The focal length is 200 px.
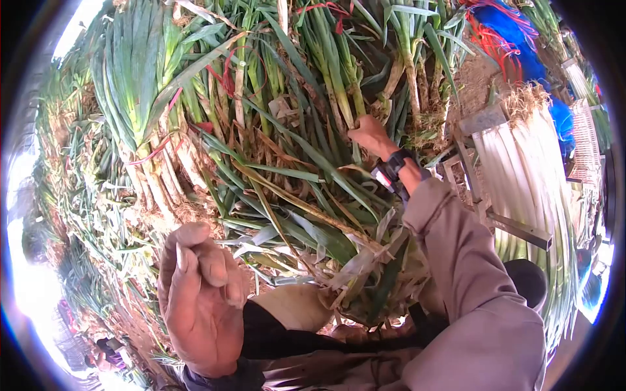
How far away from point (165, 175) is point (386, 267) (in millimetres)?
655

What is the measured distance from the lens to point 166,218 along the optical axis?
1.615 feet

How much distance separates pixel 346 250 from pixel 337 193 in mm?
165

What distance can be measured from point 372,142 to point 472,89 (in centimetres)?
63.1

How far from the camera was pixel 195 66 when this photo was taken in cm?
43.8

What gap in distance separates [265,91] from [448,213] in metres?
0.618

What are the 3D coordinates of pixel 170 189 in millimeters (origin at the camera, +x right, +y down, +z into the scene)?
(-430, -17, 497)

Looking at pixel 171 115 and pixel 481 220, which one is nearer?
pixel 481 220

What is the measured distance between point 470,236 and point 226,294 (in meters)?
0.329

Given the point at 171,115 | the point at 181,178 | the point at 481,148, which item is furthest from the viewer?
the point at 181,178

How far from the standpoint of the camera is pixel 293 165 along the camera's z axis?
0.563 m

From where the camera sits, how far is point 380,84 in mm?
583

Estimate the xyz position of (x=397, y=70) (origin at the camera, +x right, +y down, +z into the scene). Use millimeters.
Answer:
(287, -421, 540)

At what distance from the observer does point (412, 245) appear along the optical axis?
442 mm

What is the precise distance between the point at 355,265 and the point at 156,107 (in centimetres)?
68.0

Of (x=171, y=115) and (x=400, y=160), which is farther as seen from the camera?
(x=171, y=115)

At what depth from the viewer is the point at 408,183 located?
35.7 cm

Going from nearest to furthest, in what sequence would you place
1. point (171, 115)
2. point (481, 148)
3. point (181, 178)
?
point (481, 148), point (171, 115), point (181, 178)

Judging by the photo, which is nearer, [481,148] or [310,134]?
[481,148]

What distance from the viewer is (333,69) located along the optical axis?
52.8cm

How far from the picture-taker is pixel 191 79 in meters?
0.489

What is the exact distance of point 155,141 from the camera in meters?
0.429

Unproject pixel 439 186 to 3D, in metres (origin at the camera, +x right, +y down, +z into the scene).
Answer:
(0.220, -0.015, 0.298)
